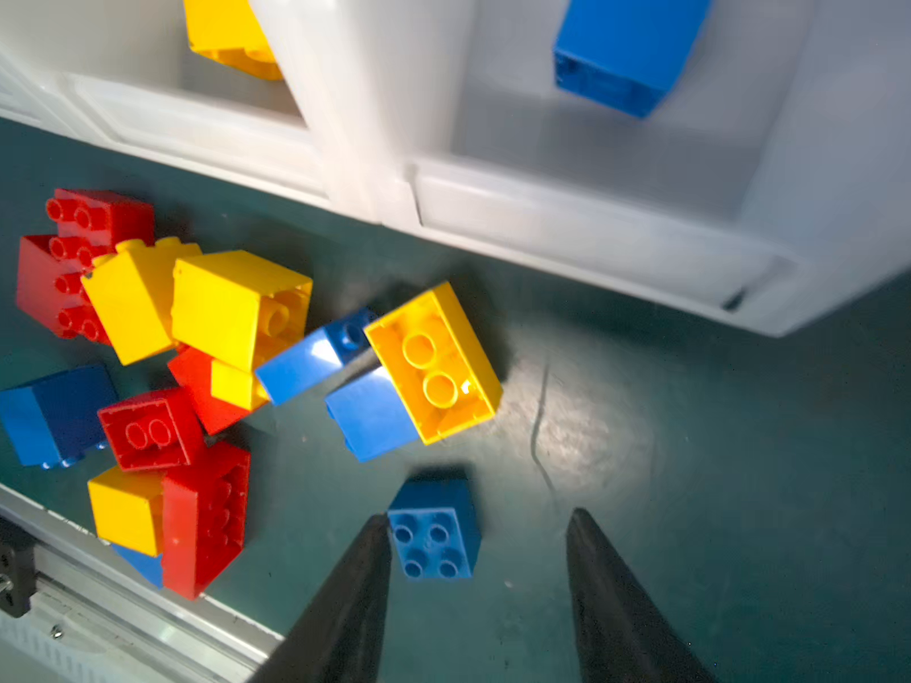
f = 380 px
compared to the yellow brick at [242, 300], the yellow lego at [424, 340] is more to the right in this shot.
The horizontal direction the yellow brick at [242, 300] must move in the image to reach the blue lego at [431, 513] is right.
Sliding the blue lego at [431, 513] over to the glossy blue brick at [317, 357] would move it in the image in this vertical direction: up.
To bring the glossy blue brick at [317, 357] to the horizontal middle of the image, push it to the right.
